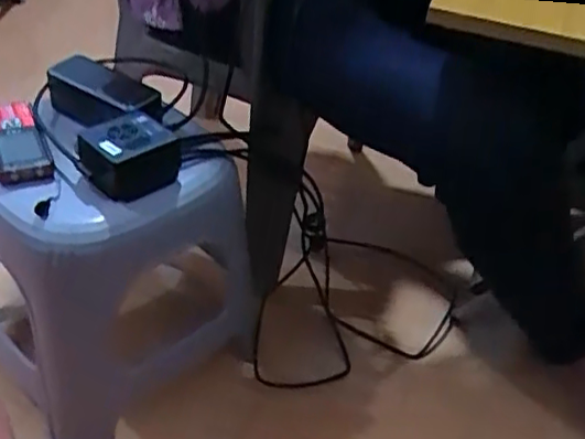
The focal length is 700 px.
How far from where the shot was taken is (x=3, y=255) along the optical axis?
2.099 ft

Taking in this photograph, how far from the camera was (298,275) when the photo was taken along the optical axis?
3.663 feet

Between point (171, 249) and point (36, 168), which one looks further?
point (171, 249)

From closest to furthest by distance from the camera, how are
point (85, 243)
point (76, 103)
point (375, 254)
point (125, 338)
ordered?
point (85, 243)
point (76, 103)
point (125, 338)
point (375, 254)

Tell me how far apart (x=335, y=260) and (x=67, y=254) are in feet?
2.093

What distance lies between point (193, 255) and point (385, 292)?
13.71 inches

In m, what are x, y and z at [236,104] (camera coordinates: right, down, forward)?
(-0.070, -0.144, 0.866)

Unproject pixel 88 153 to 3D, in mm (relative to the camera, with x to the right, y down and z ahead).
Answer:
(-190, -61, 639)

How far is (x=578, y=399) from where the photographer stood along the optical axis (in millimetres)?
1017

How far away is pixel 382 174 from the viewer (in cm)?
140.1

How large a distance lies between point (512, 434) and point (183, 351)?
40.1cm

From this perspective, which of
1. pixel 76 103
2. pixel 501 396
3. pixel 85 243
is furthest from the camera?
pixel 501 396

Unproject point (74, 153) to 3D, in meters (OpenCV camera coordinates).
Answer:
(-0.207, -0.062, 0.649)

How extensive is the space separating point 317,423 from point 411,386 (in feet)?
0.446

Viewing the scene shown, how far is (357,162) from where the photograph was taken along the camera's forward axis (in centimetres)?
134.6

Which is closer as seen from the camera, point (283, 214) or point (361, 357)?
point (283, 214)

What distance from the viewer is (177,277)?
1.001 m

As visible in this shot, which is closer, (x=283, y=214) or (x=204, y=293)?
(x=283, y=214)

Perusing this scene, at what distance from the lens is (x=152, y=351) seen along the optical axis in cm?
80.1

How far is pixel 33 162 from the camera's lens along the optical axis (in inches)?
25.47

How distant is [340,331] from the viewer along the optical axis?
0.999 meters

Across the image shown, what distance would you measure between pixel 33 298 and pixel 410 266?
2.027ft

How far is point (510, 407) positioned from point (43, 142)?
626 mm
